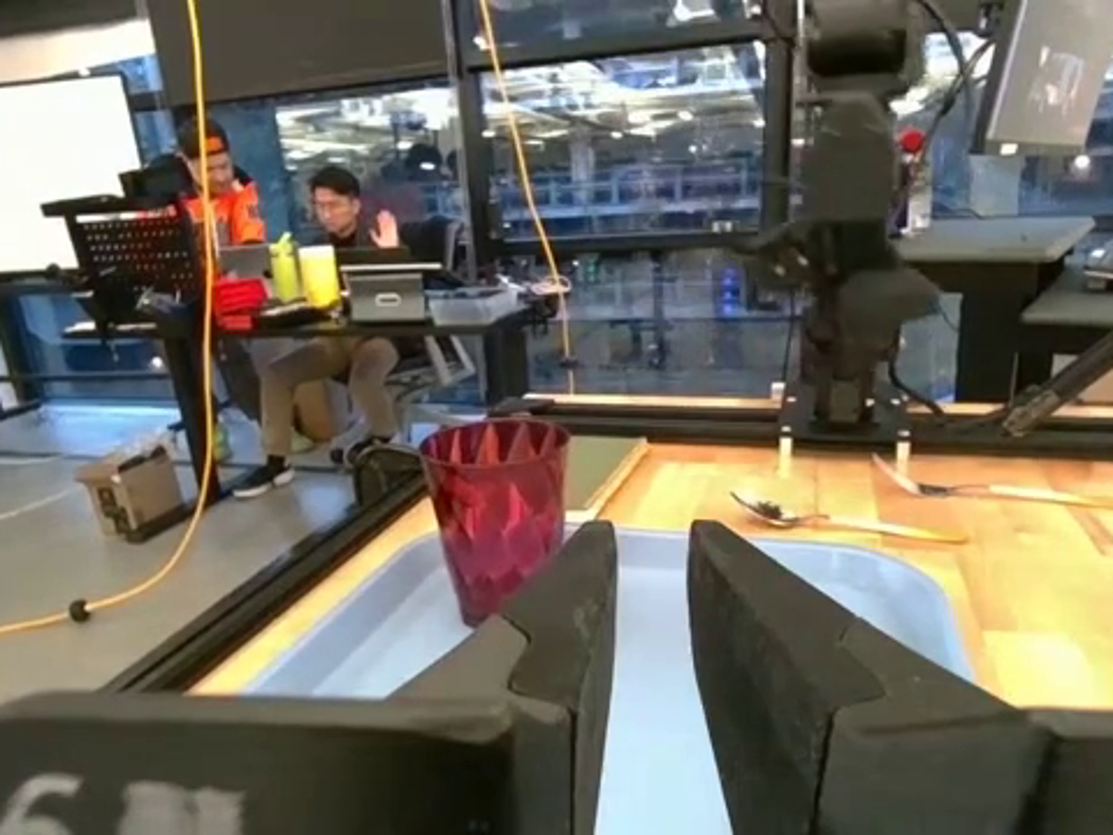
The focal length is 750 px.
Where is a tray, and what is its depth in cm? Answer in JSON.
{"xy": [877, 585], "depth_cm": 46.7}
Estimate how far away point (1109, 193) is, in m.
3.195
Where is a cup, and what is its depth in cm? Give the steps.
Location: (495, 504)
Edge pixels: (441, 532), (562, 502)
Span in the image = sqrt((562 - 441)^2 + (532 - 502)^2) = 125 px
Actual span: about 7.5 cm
Distance from the camera = focal length * actual span / span in the image = 750 * 7.5 / 125 = 45.0 cm
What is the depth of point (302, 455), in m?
3.148
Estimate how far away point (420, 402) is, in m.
3.328
